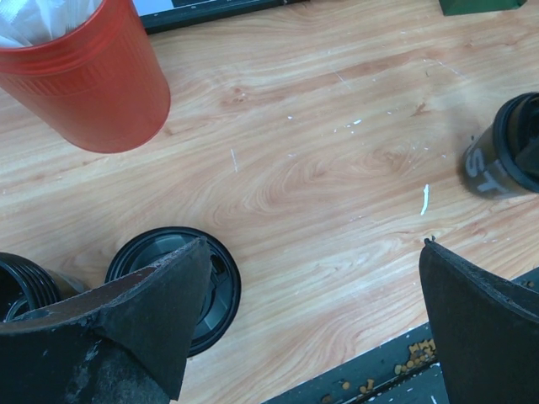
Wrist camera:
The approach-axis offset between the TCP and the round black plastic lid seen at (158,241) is 2.5 in.
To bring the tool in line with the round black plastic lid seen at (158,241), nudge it left.
